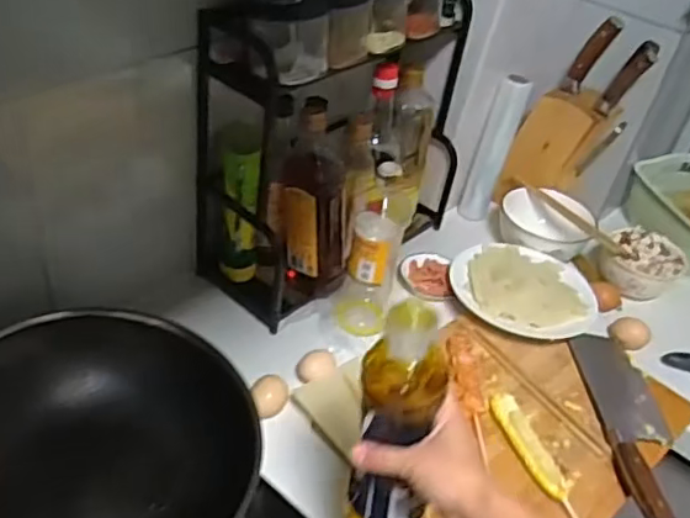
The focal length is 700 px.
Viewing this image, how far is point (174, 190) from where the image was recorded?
101.1cm

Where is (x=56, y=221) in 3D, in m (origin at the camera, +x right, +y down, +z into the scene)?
(-0.405, -0.053, 0.953)

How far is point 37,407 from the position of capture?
64.2cm

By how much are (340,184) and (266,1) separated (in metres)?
0.259

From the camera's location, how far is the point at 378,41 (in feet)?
2.841

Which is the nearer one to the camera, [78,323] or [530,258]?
[78,323]

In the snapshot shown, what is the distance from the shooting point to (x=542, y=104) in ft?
3.676

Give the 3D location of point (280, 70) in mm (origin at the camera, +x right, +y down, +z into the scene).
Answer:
(-70, -202, 754)

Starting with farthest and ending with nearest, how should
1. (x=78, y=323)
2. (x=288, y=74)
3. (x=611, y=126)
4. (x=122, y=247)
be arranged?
(x=611, y=126)
(x=122, y=247)
(x=288, y=74)
(x=78, y=323)

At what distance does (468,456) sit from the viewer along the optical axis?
516 millimetres

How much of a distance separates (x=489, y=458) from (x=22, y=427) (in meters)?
0.504

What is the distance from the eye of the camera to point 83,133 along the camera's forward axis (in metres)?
0.950

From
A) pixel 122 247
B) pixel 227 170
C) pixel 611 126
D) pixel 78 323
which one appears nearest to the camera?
pixel 78 323

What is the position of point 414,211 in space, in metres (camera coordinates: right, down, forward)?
(0.113, -0.077, 1.163)

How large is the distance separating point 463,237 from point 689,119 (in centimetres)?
48.4

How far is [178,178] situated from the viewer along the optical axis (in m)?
1.006

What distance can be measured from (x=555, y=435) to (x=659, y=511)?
0.139 m

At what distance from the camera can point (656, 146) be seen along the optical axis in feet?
4.452

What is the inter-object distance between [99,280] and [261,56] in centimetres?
43.8

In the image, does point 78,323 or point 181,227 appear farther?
point 181,227

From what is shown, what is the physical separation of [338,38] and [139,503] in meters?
0.530

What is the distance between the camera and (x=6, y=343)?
2.129 feet

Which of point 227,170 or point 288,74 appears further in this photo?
point 227,170
